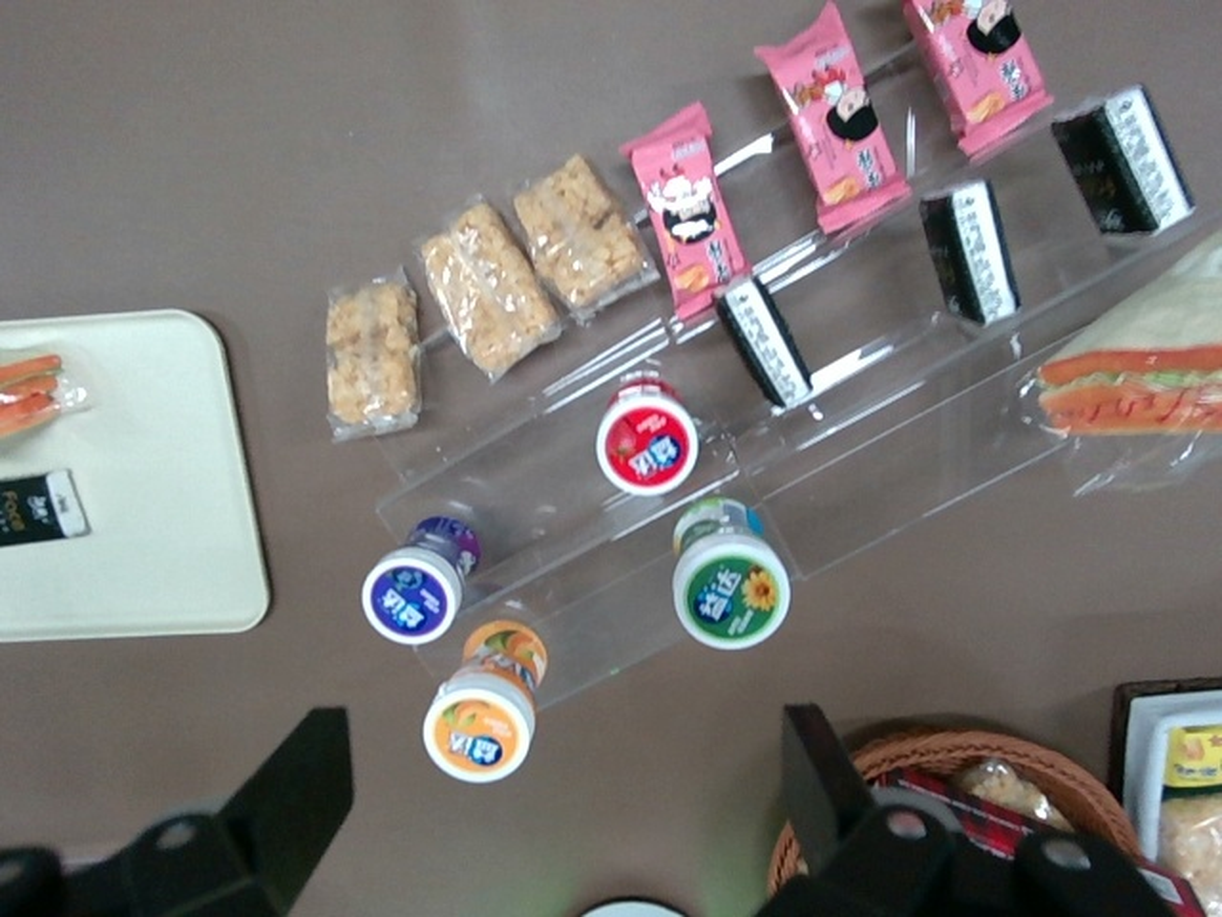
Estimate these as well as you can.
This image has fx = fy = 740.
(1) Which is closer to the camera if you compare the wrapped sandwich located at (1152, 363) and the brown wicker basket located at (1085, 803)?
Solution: the wrapped sandwich
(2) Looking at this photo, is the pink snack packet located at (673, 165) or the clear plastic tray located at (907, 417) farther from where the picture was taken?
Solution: the clear plastic tray
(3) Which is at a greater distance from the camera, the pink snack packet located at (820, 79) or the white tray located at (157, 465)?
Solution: the white tray
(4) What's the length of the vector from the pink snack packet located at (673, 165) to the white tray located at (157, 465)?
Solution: approximately 46.5cm
